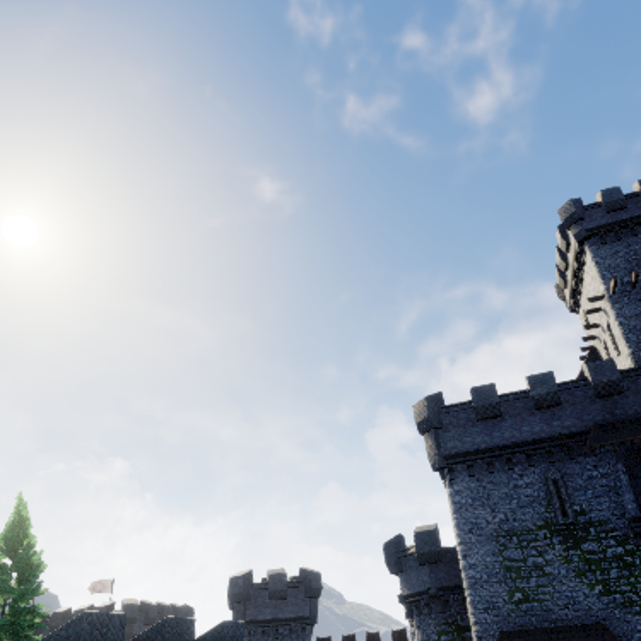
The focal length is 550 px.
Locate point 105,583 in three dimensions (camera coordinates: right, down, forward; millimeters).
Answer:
(-25048, 31040, 62569)

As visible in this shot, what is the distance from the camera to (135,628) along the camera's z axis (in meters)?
50.1

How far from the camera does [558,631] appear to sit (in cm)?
2309

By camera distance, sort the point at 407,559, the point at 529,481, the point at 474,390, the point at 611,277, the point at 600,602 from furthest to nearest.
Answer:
1. the point at 611,277
2. the point at 407,559
3. the point at 474,390
4. the point at 529,481
5. the point at 600,602

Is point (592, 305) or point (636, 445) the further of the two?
point (592, 305)

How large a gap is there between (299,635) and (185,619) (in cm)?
2929

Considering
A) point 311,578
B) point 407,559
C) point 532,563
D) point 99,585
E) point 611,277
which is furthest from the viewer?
point 99,585

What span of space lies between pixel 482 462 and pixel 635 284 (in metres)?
17.0

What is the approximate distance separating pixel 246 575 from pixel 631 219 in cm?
3762

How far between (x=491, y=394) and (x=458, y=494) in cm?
559

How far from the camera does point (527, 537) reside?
1005 inches

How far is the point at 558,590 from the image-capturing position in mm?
23985

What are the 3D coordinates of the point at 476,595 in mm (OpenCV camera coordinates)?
(7471, 13215, 25024)

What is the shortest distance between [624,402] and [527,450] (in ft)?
17.5

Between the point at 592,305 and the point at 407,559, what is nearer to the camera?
the point at 407,559

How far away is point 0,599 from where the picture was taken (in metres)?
30.2

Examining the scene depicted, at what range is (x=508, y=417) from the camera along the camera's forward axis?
28.4m

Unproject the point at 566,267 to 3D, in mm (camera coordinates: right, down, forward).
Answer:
(19780, -4030, 43624)

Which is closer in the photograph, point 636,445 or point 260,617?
point 636,445

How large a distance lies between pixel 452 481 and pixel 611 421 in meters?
8.42

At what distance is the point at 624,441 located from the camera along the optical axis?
25398 millimetres

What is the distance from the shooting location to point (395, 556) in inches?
1297

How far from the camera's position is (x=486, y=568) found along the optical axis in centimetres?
2545
